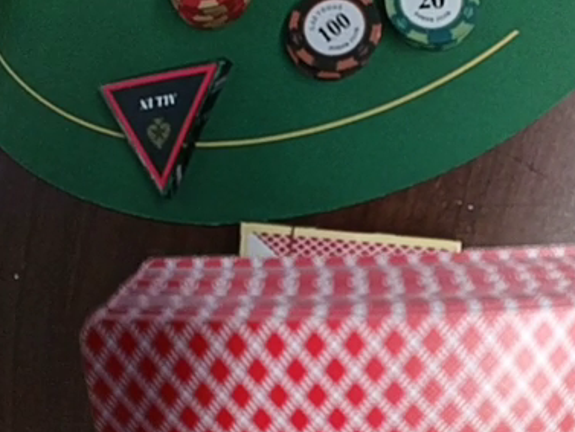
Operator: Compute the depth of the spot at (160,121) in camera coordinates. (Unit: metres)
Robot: 0.229 m
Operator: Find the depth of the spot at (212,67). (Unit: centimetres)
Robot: 22.3 cm
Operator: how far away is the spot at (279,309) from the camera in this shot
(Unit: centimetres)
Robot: 5.0 cm
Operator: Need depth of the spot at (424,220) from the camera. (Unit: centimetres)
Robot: 21.6 cm
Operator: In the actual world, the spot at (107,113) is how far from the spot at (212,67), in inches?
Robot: 2.5 in
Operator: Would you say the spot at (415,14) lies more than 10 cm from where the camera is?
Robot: Yes
